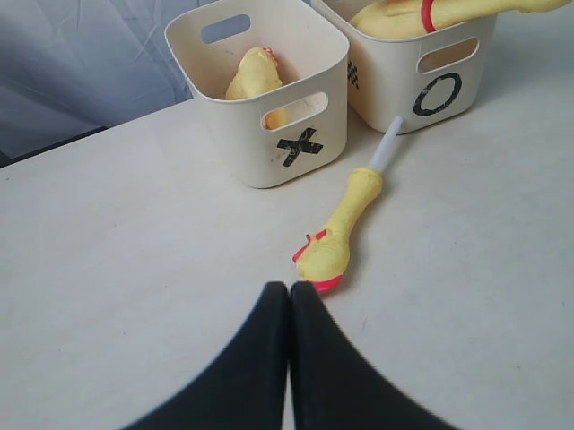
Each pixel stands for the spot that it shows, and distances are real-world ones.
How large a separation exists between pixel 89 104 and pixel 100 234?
1.430 feet

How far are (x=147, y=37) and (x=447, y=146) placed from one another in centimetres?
54.1

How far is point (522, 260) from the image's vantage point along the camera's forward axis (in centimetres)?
43.8

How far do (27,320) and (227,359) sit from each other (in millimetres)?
487

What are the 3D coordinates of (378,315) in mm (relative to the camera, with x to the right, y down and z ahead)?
(88, 115, 420)

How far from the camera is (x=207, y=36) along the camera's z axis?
662 mm

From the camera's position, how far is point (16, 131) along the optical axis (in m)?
0.937

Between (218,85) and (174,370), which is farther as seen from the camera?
(218,85)

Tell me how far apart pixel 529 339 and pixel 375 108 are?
31.2 cm

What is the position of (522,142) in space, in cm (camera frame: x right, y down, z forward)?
(28.9, -6.3, 54.5)

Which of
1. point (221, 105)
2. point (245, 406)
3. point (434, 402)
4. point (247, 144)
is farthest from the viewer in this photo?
point (247, 144)

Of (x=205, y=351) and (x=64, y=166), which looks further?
(x=64, y=166)

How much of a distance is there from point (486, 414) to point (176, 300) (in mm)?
302

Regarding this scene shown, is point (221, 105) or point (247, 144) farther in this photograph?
point (247, 144)

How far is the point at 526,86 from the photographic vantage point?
2.021 ft

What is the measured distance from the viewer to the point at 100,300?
1.567ft

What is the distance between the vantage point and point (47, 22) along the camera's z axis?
721 mm

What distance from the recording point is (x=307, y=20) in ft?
1.862

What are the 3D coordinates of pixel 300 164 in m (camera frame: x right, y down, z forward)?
(0.019, -0.037, 0.538)

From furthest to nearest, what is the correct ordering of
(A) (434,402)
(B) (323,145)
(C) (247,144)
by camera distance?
(B) (323,145) > (C) (247,144) > (A) (434,402)

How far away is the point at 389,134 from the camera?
53.8cm

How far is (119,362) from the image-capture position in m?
0.427

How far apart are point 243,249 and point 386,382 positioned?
1.409 ft
